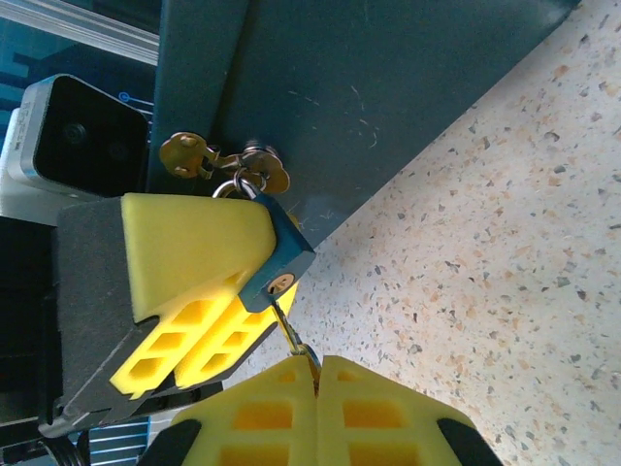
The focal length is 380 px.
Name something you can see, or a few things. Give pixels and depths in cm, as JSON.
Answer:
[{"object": "padlock", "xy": [287, 251], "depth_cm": 9.9}, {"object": "brass hasp", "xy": [195, 155], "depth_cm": 10.3}, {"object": "box", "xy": [369, 87], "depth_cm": 8.6}]

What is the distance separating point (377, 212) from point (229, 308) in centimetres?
9.0

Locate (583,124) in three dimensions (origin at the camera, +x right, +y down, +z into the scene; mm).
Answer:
(75, -31, 103)

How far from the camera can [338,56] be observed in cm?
7.8

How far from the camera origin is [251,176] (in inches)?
4.37

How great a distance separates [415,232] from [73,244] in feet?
0.391

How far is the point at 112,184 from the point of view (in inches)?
6.23

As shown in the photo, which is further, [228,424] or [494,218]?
[494,218]

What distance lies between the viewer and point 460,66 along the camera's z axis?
0.264 feet

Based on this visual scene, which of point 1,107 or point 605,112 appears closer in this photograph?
point 605,112

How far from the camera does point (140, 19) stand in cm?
66.7

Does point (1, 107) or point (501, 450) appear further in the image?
point (1, 107)

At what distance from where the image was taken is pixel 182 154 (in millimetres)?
102

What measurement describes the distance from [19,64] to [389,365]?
76.6 cm

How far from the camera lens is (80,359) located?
0.097 m

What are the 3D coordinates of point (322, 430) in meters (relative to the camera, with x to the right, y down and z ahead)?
(0.002, 0.031, 0.061)

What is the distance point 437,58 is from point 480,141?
62mm

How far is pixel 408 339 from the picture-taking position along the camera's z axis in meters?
0.149
